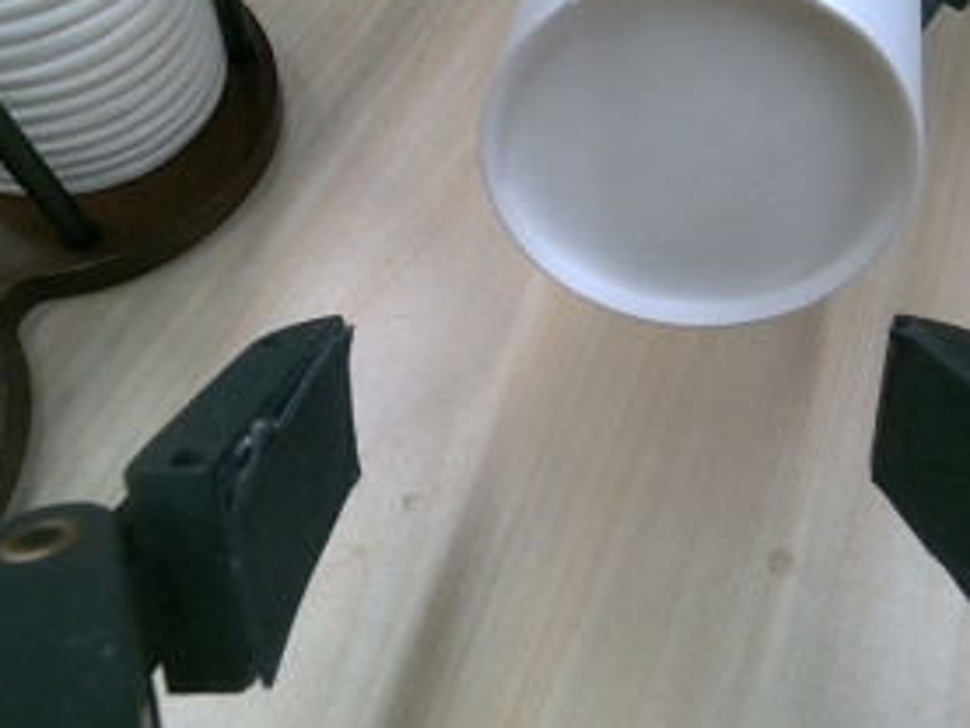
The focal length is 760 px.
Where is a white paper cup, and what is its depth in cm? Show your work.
Position in the image: (702, 120)
Edges: (488, 110), (919, 110)
Size in the image = 919 - 488 = 431 px
Physical size ≈ 4.9 cm
Depth = focal length * physical size / size in the image = 760 * 4.9 / 431 = 8.6 cm
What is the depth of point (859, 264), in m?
0.098
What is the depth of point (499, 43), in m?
0.232
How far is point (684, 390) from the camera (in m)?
0.189
